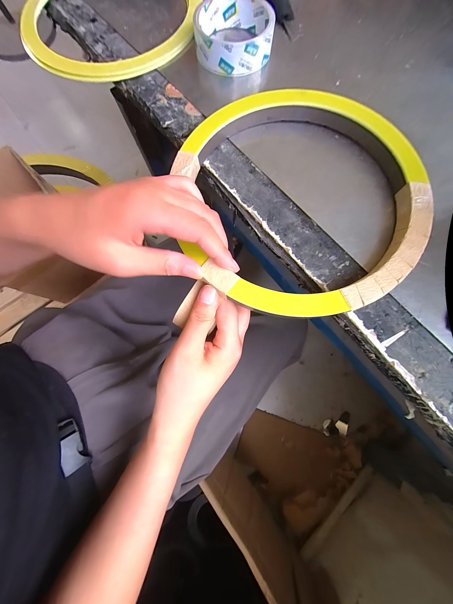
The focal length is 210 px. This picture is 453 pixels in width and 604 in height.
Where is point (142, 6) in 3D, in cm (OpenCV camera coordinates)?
(-10.5, -37.1, 25.8)

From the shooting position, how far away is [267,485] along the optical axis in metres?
0.77

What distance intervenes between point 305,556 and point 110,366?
2.916 feet

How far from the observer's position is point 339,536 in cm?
65.2

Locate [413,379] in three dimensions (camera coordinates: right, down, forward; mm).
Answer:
(146, 61, 161)

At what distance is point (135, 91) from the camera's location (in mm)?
233

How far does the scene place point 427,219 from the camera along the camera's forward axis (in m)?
0.17

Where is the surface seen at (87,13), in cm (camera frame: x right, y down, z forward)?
(-17.6, -36.4, 26.0)

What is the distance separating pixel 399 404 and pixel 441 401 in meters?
0.22

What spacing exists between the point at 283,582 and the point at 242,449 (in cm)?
34.1

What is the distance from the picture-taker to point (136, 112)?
1.155ft

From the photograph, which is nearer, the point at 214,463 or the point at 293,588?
the point at 214,463

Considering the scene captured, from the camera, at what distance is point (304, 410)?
843mm

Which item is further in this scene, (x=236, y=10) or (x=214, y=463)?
(x=214, y=463)

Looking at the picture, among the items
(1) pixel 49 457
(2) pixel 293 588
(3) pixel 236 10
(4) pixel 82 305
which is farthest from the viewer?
(2) pixel 293 588

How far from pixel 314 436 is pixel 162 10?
3.685 ft

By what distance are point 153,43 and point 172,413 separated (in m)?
0.40

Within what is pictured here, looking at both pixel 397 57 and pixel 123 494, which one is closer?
pixel 123 494

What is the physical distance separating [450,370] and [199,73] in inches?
15.27

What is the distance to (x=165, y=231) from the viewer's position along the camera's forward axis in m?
0.14

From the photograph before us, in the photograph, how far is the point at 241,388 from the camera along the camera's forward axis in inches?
13.30

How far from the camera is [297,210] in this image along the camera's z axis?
0.645 ft

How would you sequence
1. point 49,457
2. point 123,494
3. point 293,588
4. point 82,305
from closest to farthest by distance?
point 123,494, point 49,457, point 82,305, point 293,588
